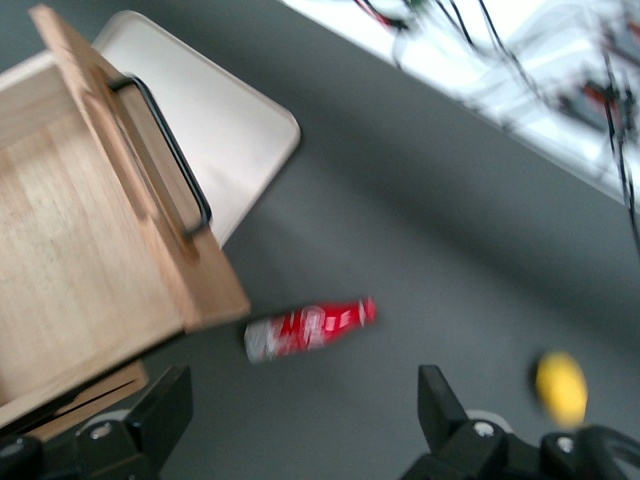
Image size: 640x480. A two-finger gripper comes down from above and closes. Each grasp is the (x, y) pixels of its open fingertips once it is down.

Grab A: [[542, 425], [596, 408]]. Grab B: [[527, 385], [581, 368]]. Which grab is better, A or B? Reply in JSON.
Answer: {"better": "B", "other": "slips"}

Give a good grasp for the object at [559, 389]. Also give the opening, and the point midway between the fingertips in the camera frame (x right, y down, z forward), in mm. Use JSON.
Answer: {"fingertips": [[534, 397], [584, 381]], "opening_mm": 72, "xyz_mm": [330, 210, 536]}

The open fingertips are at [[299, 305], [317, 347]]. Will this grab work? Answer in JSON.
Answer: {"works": true}

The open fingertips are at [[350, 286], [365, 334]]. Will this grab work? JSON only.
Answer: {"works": false, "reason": "slips"}

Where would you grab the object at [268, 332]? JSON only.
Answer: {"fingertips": [[301, 301], [316, 349]]}

